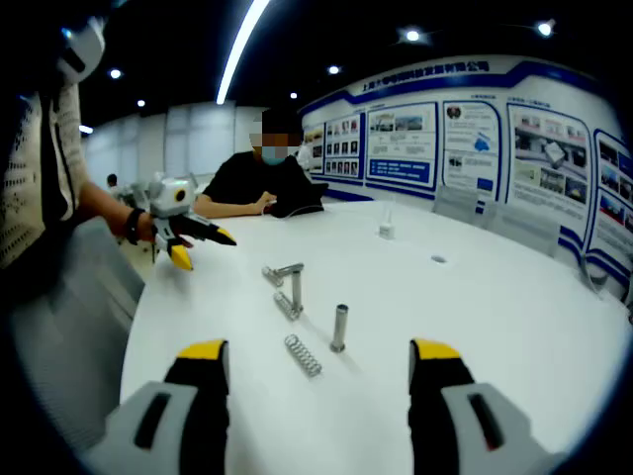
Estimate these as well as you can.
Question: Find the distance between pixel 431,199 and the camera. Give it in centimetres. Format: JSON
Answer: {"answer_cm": 203.4}

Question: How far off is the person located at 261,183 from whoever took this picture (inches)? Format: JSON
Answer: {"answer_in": 30.1}

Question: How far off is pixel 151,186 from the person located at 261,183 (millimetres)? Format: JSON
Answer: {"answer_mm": 527}

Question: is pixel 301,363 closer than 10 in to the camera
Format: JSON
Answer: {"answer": true}

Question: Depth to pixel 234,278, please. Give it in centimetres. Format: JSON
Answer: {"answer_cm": 33.4}

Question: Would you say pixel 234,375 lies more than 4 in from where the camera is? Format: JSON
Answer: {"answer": true}

